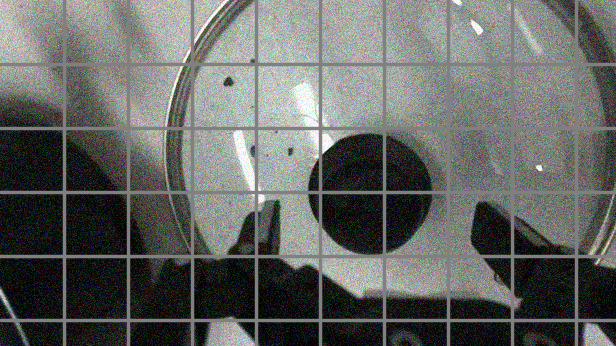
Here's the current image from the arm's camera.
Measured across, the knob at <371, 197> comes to 6.1 cm.
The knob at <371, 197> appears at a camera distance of 15.8 cm.
